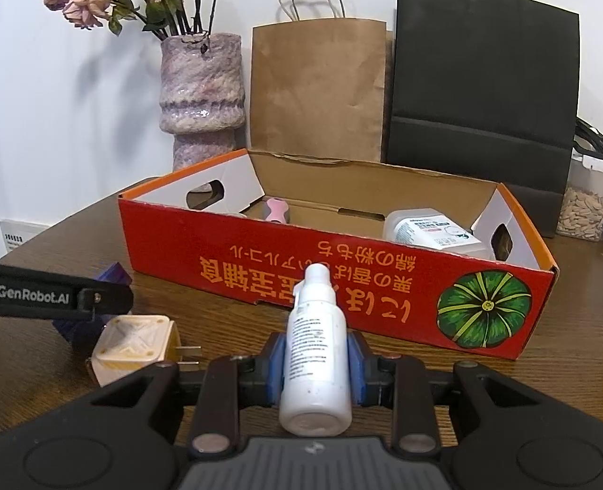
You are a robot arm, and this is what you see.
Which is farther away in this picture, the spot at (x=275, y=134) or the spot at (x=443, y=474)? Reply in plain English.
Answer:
Of the spot at (x=275, y=134) and the spot at (x=443, y=474), the camera is farther from the spot at (x=275, y=134).
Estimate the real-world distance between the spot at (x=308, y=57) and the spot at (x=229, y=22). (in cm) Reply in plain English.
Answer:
The spot at (x=308, y=57) and the spot at (x=229, y=22) sit about 17.8cm from each other.
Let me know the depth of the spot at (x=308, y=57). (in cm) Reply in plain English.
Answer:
From the lens, the spot at (x=308, y=57) is about 43.8cm away.
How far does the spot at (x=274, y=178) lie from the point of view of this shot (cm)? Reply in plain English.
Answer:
The distance between the lens and the spot at (x=274, y=178) is 44.8cm.
